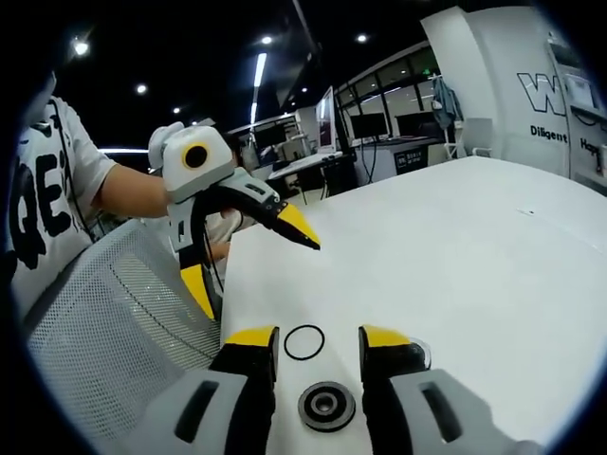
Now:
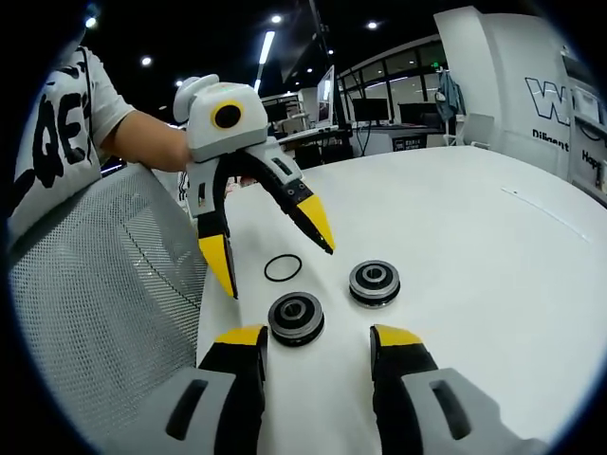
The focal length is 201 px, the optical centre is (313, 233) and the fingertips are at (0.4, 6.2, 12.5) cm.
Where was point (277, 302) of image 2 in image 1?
[306, 393]
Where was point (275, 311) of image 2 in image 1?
[305, 401]
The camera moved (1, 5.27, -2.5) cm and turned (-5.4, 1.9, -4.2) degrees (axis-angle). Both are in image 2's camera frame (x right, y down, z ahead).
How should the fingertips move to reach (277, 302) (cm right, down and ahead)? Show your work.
In image 1: (306, 393)
Lens distortion: too large to triangulate
Depth ≈ 15.2 cm
Right of the camera ≈ -2.8 cm
Down from the camera ≈ 5.6 cm
Offset = (right, down, depth) - fingertips = (-2.8, 5.6, 15.2) - (0.4, 6.2, 12.5) = (-3.2, -0.6, 2.7) cm
Between the fingers? no
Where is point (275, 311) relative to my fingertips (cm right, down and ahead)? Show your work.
In image 1: (305, 401)
Lens distortion: too large to triangulate
Depth ≈ 14.3 cm
Right of the camera ≈ -2.8 cm
Down from the camera ≈ 5.9 cm
Offset = (right, down, depth) - fingertips = (-2.8, 5.9, 14.3) - (0.4, 6.2, 12.5) = (-3.2, -0.3, 1.8) cm
Between the fingers? no
